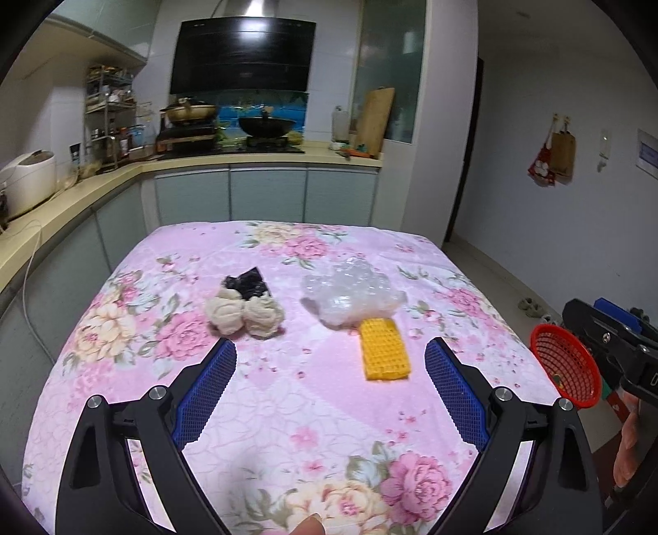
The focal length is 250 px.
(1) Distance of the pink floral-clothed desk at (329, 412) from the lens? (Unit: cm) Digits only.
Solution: 20.7
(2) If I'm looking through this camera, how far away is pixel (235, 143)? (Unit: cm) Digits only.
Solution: 129.8
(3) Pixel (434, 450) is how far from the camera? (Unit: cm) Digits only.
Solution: 17.3
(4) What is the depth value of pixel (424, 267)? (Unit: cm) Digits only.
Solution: 45.4
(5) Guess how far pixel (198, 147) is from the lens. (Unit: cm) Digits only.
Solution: 104.5
